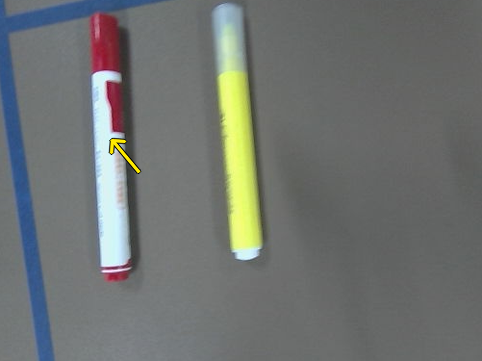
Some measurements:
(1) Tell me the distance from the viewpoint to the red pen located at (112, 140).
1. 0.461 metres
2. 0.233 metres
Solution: 2.
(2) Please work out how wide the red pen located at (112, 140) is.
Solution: 0.016 metres
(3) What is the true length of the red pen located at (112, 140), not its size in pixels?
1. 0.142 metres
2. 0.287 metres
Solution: 1.
